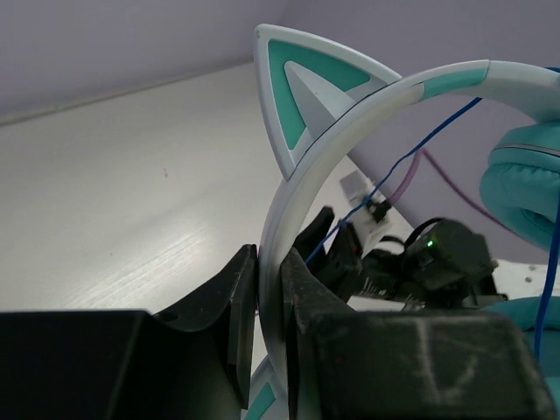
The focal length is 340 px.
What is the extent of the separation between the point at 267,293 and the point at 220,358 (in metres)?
0.061

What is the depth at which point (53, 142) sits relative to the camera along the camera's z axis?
0.566 m

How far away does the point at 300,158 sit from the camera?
0.399 ft

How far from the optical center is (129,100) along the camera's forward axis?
0.678 metres

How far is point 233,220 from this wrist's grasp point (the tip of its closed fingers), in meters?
0.507

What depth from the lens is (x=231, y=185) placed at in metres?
0.687

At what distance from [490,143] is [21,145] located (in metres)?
0.857

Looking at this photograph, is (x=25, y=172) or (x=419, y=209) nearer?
(x=25, y=172)

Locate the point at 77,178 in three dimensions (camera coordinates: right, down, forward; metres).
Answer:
(-0.334, -0.060, 0.554)

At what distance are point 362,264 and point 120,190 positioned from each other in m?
0.428

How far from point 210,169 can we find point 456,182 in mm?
545

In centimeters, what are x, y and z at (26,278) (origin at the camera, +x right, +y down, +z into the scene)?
(-34.4, 8.6, 45.5)

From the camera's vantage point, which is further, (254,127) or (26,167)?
(254,127)

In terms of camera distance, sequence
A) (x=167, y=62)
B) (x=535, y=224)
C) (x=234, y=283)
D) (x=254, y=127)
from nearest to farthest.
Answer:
(x=234, y=283), (x=535, y=224), (x=167, y=62), (x=254, y=127)

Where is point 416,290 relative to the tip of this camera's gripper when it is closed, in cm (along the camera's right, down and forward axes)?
(15.3, 6.7, 22.4)

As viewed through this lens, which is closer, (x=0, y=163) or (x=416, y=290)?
(x=416, y=290)

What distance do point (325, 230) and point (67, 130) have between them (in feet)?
1.610

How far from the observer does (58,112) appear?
0.595 metres

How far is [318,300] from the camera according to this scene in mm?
86

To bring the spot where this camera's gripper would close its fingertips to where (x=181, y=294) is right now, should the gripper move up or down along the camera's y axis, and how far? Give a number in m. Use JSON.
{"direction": "down", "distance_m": 0.109}

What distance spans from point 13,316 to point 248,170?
704 millimetres

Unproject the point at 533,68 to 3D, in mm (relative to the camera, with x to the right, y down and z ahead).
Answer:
(88, -52, 119)

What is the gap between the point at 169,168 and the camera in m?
0.642

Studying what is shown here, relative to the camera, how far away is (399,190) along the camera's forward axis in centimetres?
85.0

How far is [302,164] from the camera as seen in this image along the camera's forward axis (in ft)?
0.392

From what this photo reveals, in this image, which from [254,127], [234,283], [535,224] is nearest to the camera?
[234,283]

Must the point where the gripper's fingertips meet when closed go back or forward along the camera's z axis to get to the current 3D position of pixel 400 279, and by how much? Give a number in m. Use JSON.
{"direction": "forward", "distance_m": 0.222}
